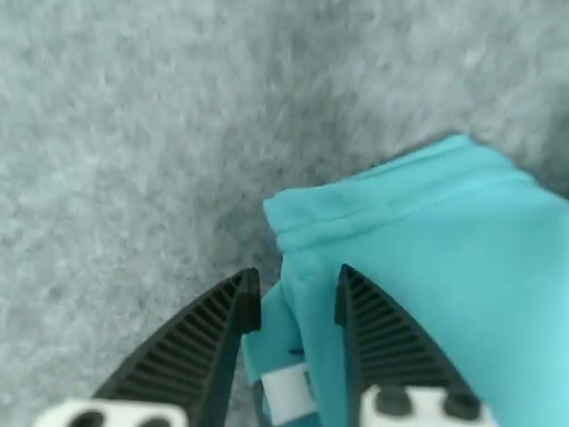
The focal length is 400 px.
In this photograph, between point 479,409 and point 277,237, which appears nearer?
point 479,409

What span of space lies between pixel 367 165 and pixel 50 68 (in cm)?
11.9

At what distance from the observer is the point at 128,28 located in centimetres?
14.7

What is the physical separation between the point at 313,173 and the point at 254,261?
38mm

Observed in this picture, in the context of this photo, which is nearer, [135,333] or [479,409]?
[479,409]

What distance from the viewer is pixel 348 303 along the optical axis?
0.109 m

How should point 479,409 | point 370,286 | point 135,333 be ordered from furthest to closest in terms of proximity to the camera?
point 135,333
point 370,286
point 479,409

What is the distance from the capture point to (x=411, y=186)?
135 millimetres

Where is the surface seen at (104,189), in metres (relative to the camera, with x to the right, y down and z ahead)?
(-0.063, -0.009, 0.141)

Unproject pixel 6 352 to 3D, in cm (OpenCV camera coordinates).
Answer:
(-9.3, 4.6, 13.5)

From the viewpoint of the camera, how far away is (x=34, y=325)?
13.6 cm

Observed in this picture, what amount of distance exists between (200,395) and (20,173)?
10.9cm

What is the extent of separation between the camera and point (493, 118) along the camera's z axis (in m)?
0.149

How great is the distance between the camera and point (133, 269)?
0.139 metres

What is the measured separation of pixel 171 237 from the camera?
14.0 cm

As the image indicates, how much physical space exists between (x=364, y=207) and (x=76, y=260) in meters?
0.100

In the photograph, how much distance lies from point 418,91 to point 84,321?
14.3 centimetres

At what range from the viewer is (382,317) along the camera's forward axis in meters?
0.102

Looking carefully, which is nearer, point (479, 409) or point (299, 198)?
point (479, 409)

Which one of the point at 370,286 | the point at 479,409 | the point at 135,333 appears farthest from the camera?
the point at 135,333

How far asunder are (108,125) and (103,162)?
0.044 feet

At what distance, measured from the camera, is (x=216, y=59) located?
0.484 ft

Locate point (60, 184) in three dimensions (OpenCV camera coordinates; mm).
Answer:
(-78, -11, 141)
